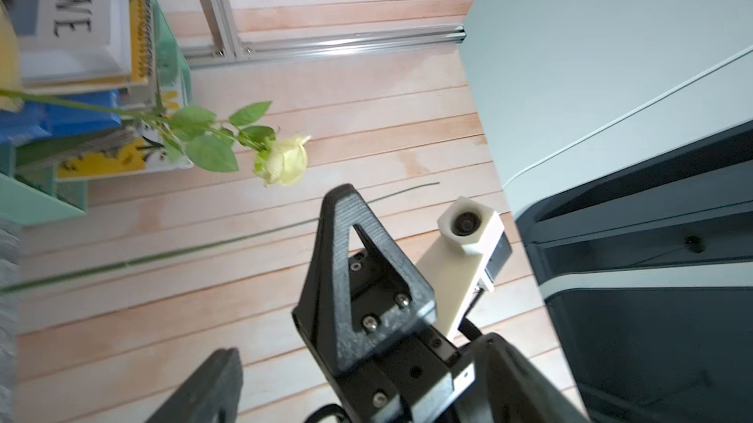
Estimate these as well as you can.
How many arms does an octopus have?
An octopus has eight arms.
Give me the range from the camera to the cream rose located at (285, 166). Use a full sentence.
The distance between the camera and the cream rose located at (285, 166) comes out to 414 millimeters.
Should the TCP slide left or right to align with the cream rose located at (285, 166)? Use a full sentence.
Horizontally, the cream rose located at (285, 166) is offset from the gripper to the left.
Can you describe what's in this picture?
A black robot gripper is seen in front of a wood-plank surface, with a pale yellow rose on a leafy stem, a long thin green stem, some books in a green holder, and a small white camera-like device nearby.
